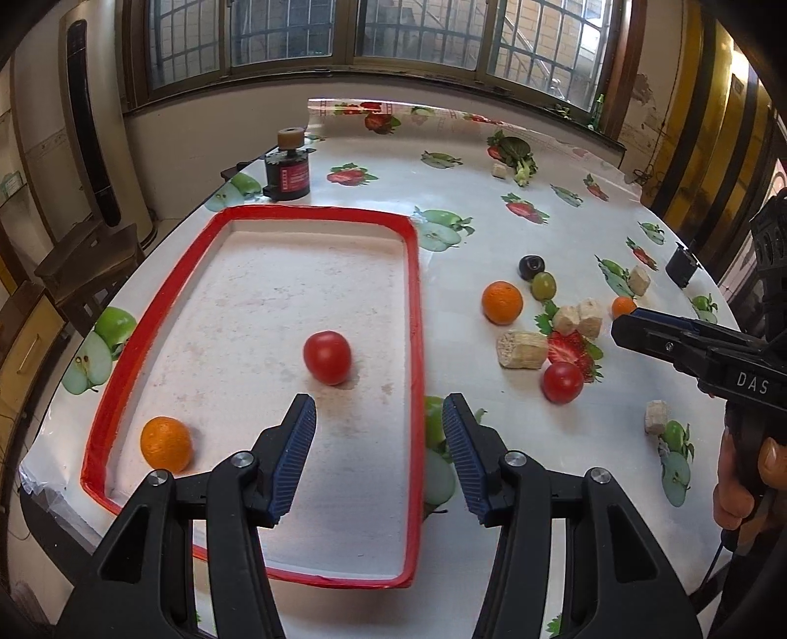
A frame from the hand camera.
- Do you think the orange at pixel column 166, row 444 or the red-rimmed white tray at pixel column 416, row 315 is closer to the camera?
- The orange.
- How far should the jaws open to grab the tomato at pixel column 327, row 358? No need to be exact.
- 3cm.
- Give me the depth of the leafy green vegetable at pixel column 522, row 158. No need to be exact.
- 50cm.
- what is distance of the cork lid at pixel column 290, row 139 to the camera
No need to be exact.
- 30cm.
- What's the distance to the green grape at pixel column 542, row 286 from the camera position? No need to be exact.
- 26cm.
